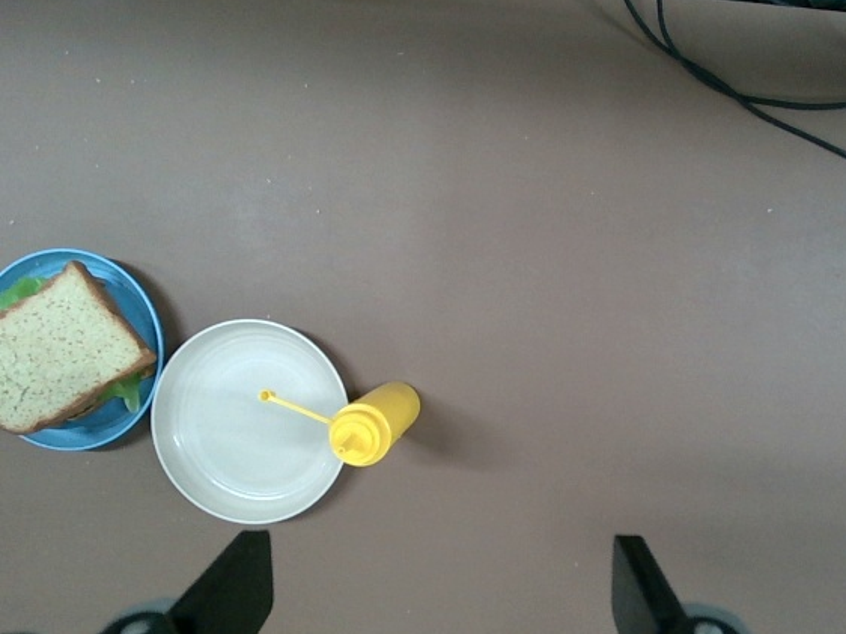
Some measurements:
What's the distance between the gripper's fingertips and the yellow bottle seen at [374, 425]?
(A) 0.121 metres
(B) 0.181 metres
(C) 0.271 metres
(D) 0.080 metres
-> C
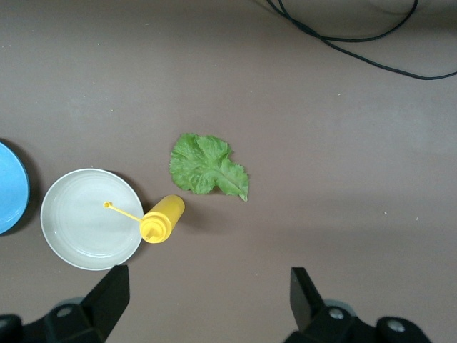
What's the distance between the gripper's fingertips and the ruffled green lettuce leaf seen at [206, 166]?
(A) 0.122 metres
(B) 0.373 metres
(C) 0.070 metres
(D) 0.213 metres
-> B
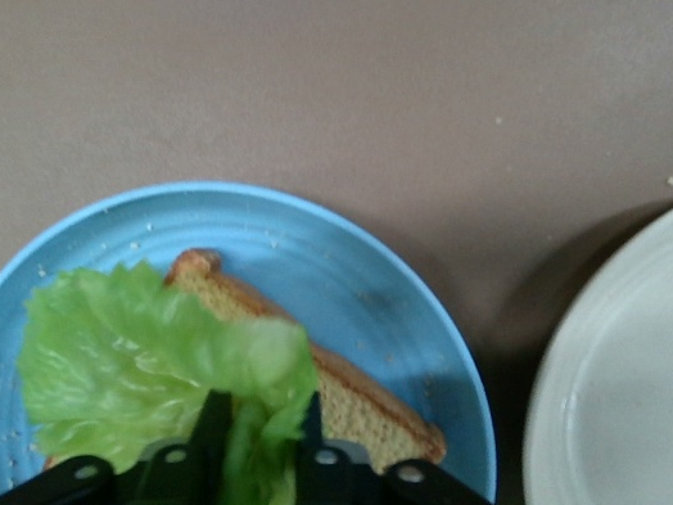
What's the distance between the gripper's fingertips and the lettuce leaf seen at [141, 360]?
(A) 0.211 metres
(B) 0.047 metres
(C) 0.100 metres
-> B
